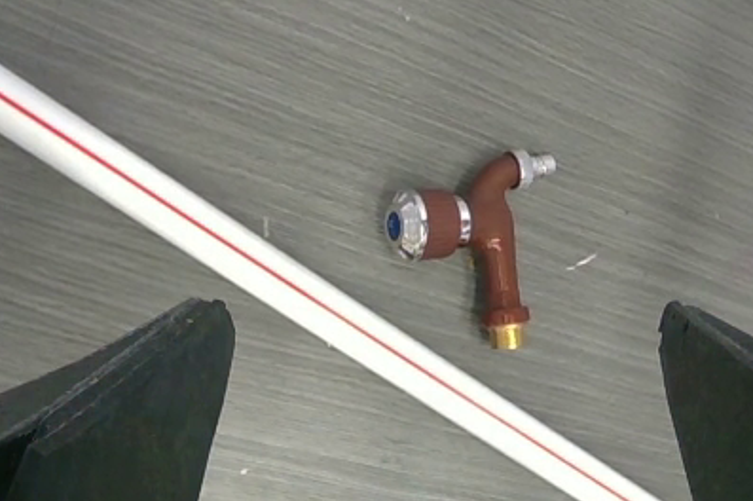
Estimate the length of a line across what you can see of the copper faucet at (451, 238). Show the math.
Physical size: about 7.2 cm
Endpoints: (385, 227), (514, 250)
Size in the image = sqrt((514 - 385)^2 + (250 - 227)^2) = 131 px
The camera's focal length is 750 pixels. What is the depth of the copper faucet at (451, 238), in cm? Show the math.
Distance from the camera = focal length * physical size / size in the image = 750 * 7.2 / 131 = 41.2 cm
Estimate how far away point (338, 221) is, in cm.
39.3
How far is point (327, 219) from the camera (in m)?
0.391
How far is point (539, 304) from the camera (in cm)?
43.4
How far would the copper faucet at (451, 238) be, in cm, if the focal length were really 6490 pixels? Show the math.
Distance from the camera = focal length * physical size / size in the image = 6490 * 7.2 / 131 = 356.7 cm
